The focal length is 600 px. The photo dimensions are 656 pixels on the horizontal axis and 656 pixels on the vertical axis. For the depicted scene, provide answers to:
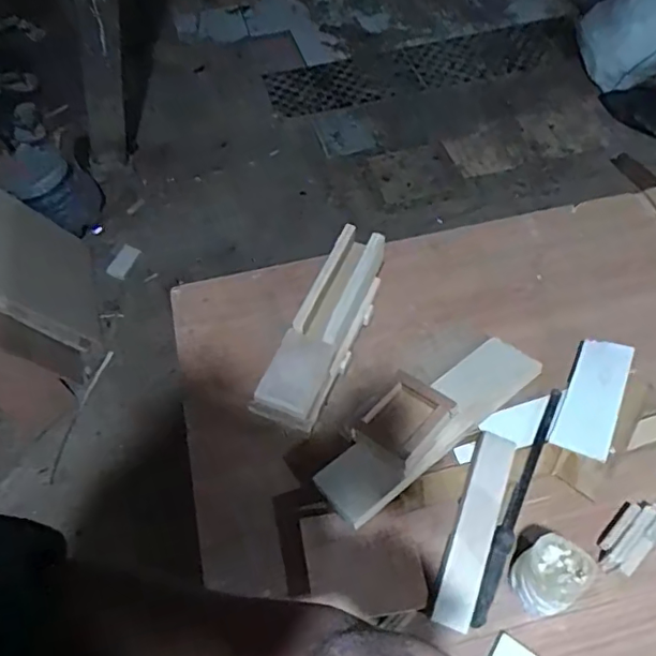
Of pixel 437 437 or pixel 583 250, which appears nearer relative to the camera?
pixel 437 437

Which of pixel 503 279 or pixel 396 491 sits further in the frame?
pixel 503 279

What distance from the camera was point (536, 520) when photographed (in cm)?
70.6

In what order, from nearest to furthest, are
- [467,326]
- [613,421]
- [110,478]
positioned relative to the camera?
1. [613,421]
2. [467,326]
3. [110,478]

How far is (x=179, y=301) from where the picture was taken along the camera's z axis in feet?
2.96

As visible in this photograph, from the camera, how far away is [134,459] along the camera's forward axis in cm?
158.8

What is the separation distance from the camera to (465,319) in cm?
85.6

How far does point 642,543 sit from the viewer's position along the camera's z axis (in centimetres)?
65.4

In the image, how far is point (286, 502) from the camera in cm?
74.9

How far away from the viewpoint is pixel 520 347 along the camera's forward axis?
82.1 centimetres

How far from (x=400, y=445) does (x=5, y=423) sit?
54.12 inches

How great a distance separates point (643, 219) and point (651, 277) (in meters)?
0.12

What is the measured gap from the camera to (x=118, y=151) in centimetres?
227.1

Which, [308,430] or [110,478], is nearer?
[308,430]

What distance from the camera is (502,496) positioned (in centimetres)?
70.6

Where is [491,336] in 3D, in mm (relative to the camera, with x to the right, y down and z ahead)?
(227, 11, 830)

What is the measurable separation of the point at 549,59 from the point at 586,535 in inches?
88.85

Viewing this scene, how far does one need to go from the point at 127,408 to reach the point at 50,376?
224 mm

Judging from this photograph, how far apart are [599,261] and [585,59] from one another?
1749mm

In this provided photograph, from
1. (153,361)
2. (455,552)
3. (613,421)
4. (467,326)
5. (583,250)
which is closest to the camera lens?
(455,552)

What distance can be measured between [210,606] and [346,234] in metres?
0.59

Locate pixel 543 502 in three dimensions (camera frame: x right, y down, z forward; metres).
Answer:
(0.257, 0.207, 0.713)

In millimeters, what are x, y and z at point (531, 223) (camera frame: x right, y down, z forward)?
(330, -170, 972)
